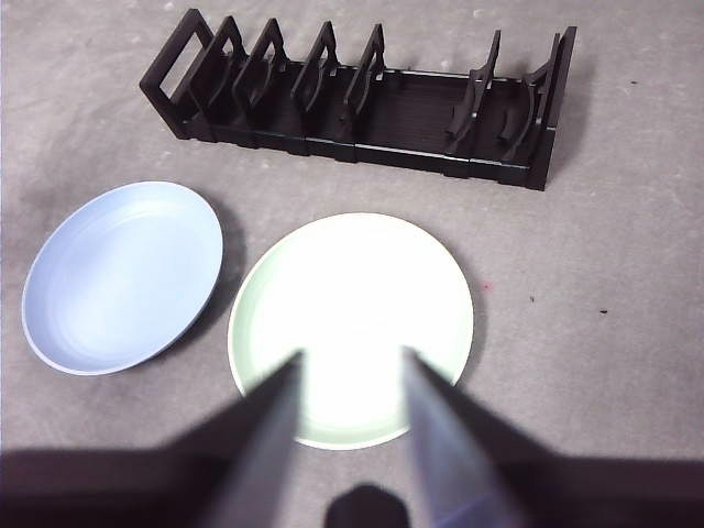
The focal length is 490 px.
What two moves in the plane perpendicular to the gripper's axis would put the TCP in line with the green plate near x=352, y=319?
left: 0.6 centimetres, down: 12.7 centimetres
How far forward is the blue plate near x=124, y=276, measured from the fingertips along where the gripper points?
33.4 centimetres
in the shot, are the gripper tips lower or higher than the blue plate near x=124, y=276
lower
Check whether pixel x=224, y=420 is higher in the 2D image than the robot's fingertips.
no
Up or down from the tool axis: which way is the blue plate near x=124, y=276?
down
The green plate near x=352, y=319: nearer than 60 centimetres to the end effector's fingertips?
yes
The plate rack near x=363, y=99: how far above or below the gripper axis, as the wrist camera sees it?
up: 4.4 centimetres
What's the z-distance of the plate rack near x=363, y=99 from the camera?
50.3 centimetres
